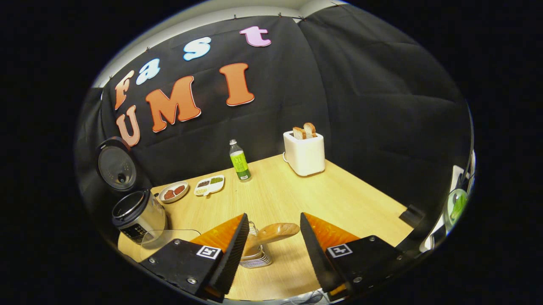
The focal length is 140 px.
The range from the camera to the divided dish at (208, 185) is 59.9 centimeters.
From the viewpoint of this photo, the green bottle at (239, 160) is 55.5 centimeters away.
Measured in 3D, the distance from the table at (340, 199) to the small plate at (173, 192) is 78.7 centimeters.
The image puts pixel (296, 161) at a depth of 50.5 centimeters.
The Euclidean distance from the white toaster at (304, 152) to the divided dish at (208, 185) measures 48.1 centimeters.
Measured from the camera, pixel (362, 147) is 69.7 centimeters away.
